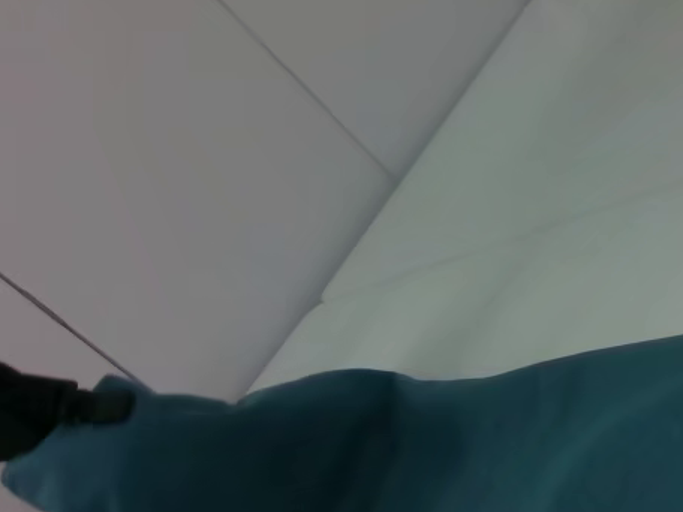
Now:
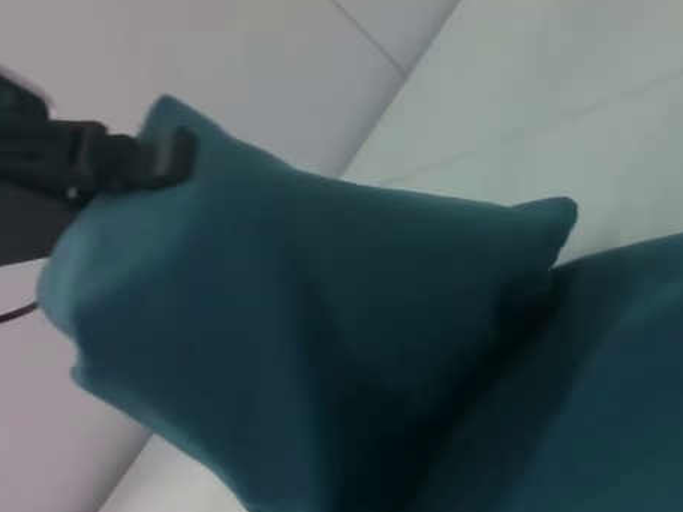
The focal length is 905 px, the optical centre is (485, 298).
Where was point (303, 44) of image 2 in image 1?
[299, 151]
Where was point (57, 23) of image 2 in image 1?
[65, 129]
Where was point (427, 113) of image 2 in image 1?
[417, 218]
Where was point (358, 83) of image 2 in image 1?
[351, 188]
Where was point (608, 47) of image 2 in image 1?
[589, 163]
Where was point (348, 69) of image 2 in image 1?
[342, 176]
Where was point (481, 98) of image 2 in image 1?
[469, 206]
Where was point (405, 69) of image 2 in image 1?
[396, 176]
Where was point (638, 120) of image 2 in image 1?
[616, 233]
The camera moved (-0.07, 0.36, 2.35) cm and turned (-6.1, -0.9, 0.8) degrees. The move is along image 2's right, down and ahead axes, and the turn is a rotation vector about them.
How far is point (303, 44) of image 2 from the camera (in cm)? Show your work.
Same point in image 1: (299, 151)
Lens distortion: small
With the camera's turn undone = (299, 151) rotated by (6.1, 0.9, -0.8) degrees = (307, 53)
Parallax in y = 53 - 44 = 9 px, too small to triangulate
Depth by eye: about 100.6 cm
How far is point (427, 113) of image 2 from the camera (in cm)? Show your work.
Same point in image 1: (417, 218)
Lens distortion: small
With the camera's turn undone = (417, 218) rotated by (6.1, 0.9, -0.8) degrees = (429, 121)
Parallax in y = 121 - 113 = 8 px, too small to triangulate
Depth by eye: about 91.7 cm
